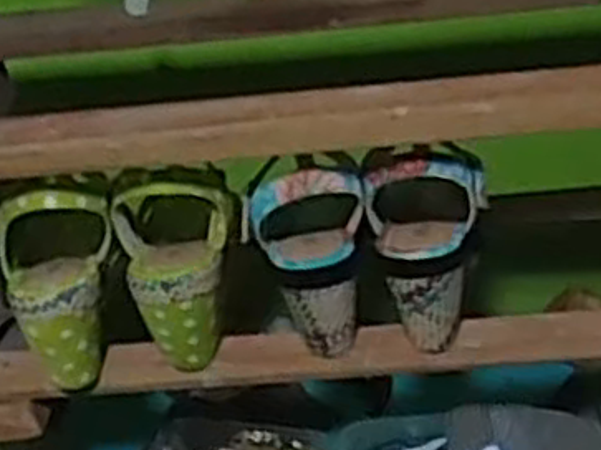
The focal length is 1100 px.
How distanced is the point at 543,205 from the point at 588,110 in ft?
0.892

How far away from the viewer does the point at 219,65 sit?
100.9 centimetres

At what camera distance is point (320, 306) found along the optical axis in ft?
2.436

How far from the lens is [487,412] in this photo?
0.900m

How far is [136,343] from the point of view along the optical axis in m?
0.828

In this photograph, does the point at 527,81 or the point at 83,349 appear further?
the point at 83,349

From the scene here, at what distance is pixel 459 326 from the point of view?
0.778 meters

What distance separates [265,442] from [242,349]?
0.720 ft

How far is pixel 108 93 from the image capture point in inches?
41.46

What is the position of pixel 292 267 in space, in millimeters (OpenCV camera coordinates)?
(-5, 28, 721)

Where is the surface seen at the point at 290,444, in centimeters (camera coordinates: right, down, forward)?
(-0.8, 19.3, 97.5)

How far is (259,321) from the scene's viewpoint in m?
1.194

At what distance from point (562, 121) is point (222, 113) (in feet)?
0.687

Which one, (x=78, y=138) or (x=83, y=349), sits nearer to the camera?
(x=78, y=138)

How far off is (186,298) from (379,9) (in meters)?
0.250

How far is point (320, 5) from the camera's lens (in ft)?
2.632

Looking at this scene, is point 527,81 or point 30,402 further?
point 30,402

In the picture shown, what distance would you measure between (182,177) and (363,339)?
0.563ft

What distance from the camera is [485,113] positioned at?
2.175 feet

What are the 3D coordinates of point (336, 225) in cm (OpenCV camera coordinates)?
(2.6, 0.1, 78.8)

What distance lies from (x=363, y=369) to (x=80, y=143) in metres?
0.257
